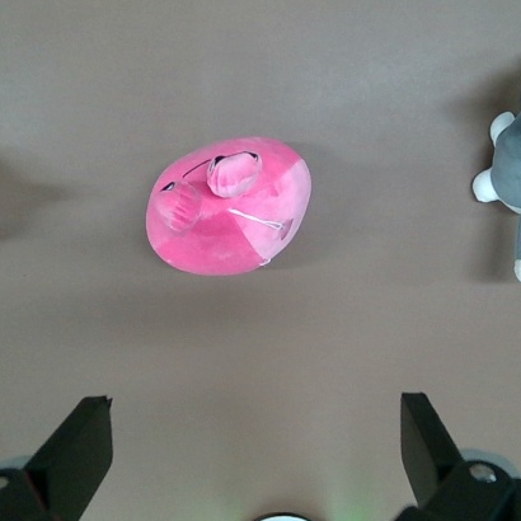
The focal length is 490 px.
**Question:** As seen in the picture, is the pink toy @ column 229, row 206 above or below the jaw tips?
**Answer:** Above

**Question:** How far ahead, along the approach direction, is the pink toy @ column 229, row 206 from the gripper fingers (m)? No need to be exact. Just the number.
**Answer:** 0.31

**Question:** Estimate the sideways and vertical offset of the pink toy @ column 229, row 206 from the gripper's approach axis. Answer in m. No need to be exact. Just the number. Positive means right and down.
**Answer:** -0.04, -0.04

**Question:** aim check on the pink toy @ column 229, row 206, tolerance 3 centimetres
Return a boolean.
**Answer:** False

